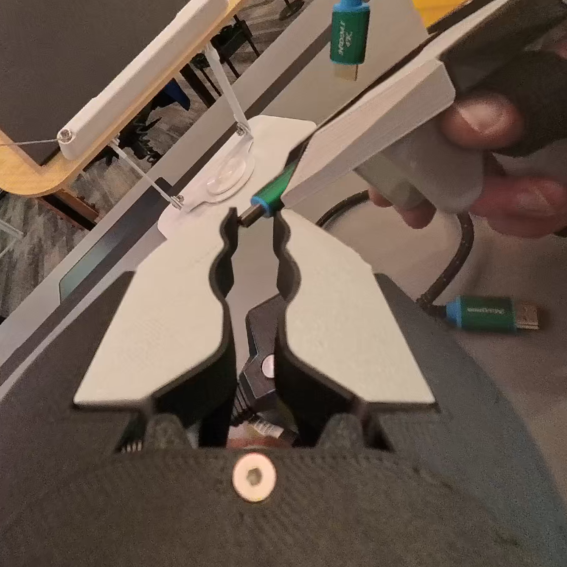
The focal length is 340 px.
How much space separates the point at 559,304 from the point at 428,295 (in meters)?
0.063

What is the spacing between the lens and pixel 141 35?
28.3 centimetres

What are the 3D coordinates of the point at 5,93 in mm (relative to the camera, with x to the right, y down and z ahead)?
(-259, -178, 276)

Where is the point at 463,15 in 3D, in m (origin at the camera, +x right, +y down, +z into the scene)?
(0.075, -0.114, 0.136)

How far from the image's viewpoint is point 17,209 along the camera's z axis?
4.300 m

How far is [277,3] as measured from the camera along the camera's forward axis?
3027mm

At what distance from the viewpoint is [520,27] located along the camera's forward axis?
9.7cm

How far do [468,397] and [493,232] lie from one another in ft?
0.660

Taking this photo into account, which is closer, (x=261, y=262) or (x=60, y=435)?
(x=60, y=435)

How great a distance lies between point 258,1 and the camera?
135.38 inches

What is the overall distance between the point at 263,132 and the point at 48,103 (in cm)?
26.0

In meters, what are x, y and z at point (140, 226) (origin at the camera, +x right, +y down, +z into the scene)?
(-0.228, -0.095, 0.513)

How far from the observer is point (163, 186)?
54.4cm

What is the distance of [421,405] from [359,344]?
16 millimetres

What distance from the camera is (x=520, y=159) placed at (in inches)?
5.66

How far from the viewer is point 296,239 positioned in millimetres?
106

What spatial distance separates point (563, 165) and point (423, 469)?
5.93 inches

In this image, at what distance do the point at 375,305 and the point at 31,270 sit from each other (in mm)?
3451

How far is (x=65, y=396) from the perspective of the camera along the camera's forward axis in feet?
0.209
